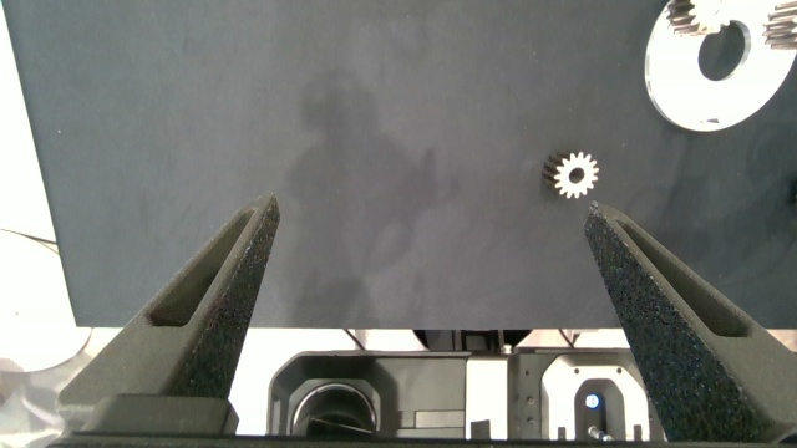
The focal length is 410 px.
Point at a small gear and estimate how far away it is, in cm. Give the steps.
Position in the image: (570, 168)
Edges: (543, 177), (595, 174)
Apparent span = √((595 - 543)² + (177 - 174)²) = 52 px
True span ≈ 4.5 cm
Depth = focal length × true span / apparent span = 410 × 4.5 / 52 = 35.5 cm
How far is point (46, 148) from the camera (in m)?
0.330
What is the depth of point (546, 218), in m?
0.395
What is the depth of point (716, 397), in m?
0.071
